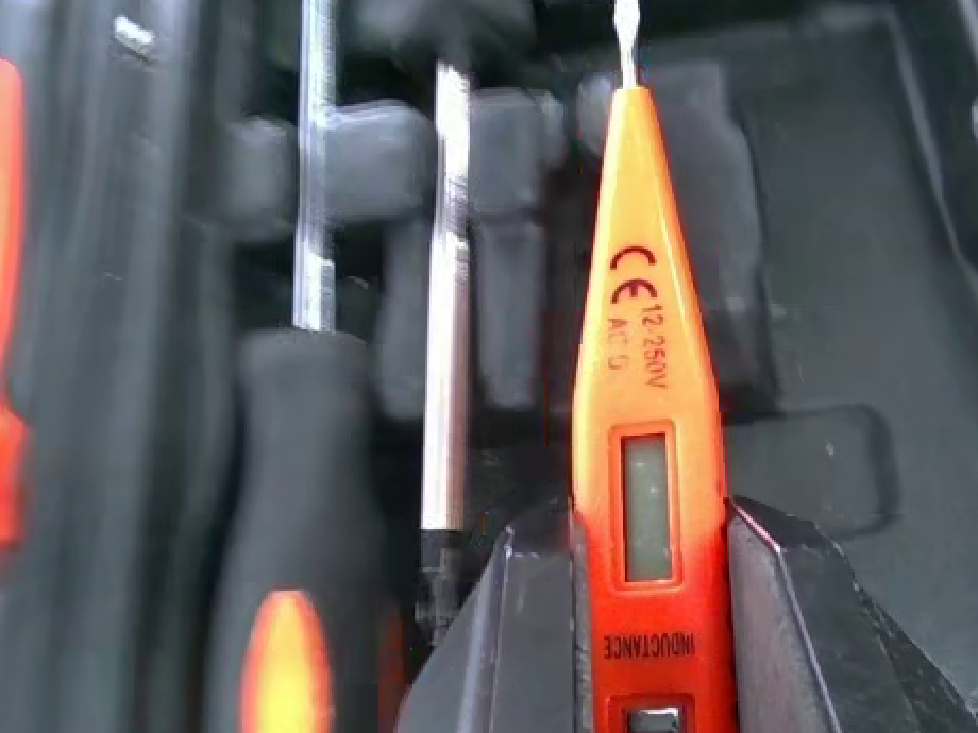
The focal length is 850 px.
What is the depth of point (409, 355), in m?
0.121
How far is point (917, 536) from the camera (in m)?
0.116
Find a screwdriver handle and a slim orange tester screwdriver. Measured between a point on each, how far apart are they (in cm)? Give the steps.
Screwdriver handle: at (288, 717), depth ~ 10.2 cm
Slim orange tester screwdriver: at (649, 355), depth ~ 9.7 cm
Offset across the image ~ 6.1 cm
Depth offset = 10.2 - 9.7 = 0.5 cm
Total distance = sqrt(offset across the image**2 + depth offset**2) = sqrt(6.1**2 + 0.5**2) = 6.1 cm
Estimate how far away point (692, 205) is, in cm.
11.8
